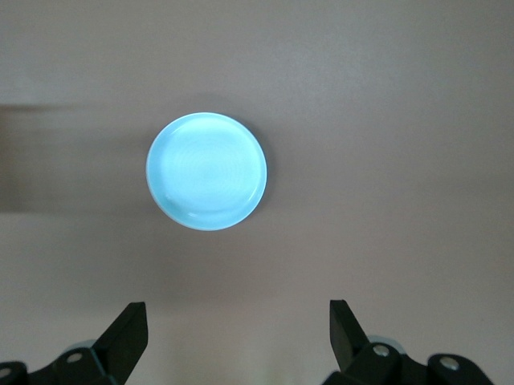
Operator: will need to grip the pale blue plate @ (206, 162), how wide is it
Give it in centimetres.
Robot: 18.6
